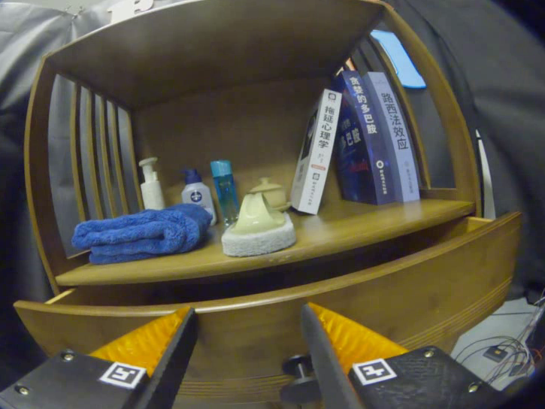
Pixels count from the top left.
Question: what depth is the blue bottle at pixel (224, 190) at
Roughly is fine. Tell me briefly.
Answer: Around 469 mm.

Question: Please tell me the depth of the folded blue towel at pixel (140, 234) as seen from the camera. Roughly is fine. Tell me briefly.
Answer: About 253 mm from the camera.

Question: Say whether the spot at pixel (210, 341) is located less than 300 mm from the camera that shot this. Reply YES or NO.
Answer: YES

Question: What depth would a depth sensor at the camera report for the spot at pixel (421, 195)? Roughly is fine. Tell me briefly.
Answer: About 347 mm.

